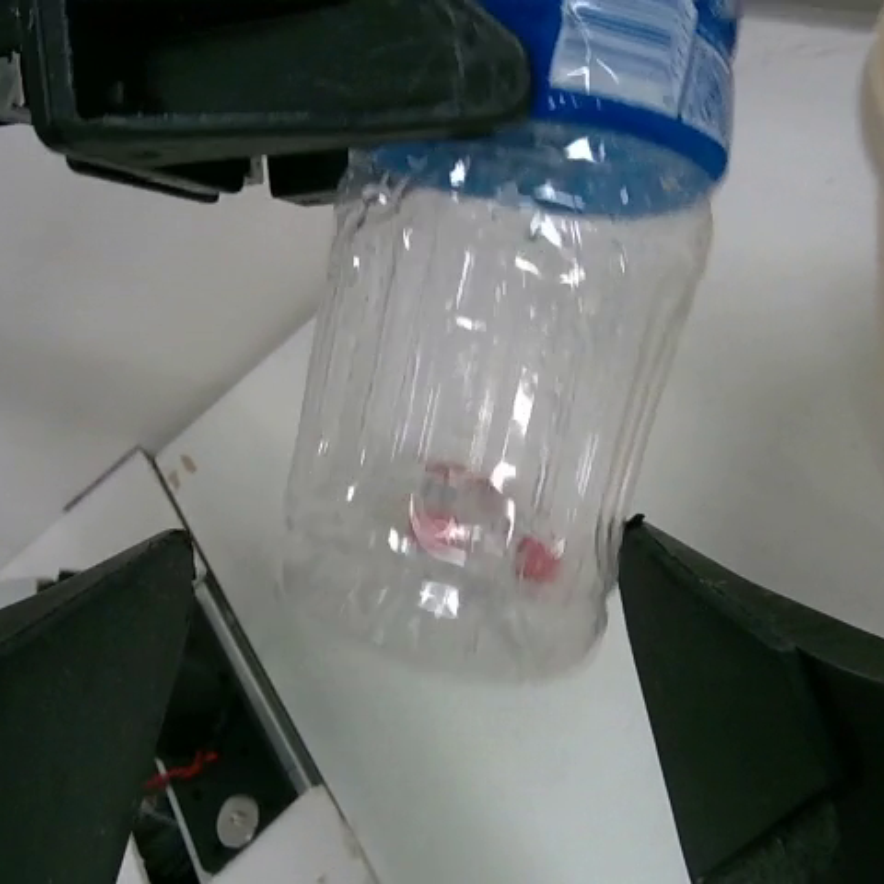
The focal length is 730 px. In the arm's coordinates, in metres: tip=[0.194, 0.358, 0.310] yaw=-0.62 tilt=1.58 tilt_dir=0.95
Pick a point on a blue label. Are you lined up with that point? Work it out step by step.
Blue label: pixel (641, 69)
Where the gripper would land if lowered straight down: (665, 834)
Gap right in the image ≈ 0.068 m, ignoring height (the point only appears left of the landing spot because of the viewpoint)
Gap up in the image ≈ 0.042 m
Image right, in the arm's axes = (cos(yaw), sin(yaw)) = (cos(-0.62), sin(-0.62)) = (0.814, -0.581)
Image up, in the arm's axes = (-sin(yaw), cos(yaw)) = (0.581, 0.814)
Move = gap right * image right + gap up * image up = 0.068 * (0.814, -0.581) + 0.042 * (0.581, 0.814) = (0.080, -0.005) m
Goal = tip + move = (0.194, 0.358) + (0.080, -0.005) = (0.274, 0.353) m
Length of the move = sqrt(0.080^2 + (-0.005)^2) = 0.080 m
Lined up (within 0.02 m)? 0.080 >= 0.02, so no
